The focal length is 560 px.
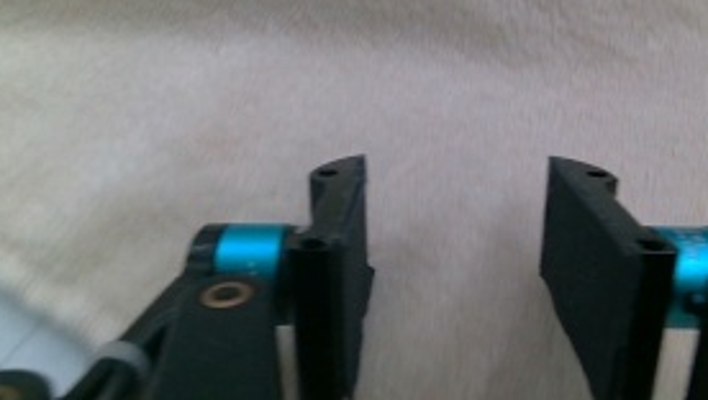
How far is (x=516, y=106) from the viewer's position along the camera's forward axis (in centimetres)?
12.4

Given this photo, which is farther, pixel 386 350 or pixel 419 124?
pixel 419 124

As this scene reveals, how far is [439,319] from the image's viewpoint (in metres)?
0.106

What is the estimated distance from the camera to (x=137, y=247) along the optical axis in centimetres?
11.2

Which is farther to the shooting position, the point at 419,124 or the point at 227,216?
the point at 419,124

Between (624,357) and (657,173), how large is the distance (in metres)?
0.055

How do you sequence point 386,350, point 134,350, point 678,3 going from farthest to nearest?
point 678,3 > point 386,350 > point 134,350

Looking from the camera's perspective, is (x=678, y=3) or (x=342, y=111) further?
(x=678, y=3)

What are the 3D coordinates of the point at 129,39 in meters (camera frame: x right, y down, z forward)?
(-0.055, -0.040, 0.140)

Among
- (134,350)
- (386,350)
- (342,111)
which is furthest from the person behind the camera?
(342,111)

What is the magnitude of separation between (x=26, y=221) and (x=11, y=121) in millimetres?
27

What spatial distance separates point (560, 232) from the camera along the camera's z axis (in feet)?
0.289

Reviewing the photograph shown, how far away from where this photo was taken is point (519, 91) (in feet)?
0.428

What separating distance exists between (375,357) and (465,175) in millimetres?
39

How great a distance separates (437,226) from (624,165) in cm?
4.2

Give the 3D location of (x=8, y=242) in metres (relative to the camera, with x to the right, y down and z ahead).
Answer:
(-0.067, 0.008, 0.114)

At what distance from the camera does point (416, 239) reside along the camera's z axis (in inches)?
4.09

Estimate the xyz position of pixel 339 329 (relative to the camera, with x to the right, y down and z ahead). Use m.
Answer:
(-0.002, 0.017, 0.074)

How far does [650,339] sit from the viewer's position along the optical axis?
68mm

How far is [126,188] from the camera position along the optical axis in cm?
11.8

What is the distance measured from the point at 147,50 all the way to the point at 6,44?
3.4 cm

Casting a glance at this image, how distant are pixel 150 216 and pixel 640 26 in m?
0.131

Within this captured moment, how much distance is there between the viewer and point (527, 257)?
9.7 cm
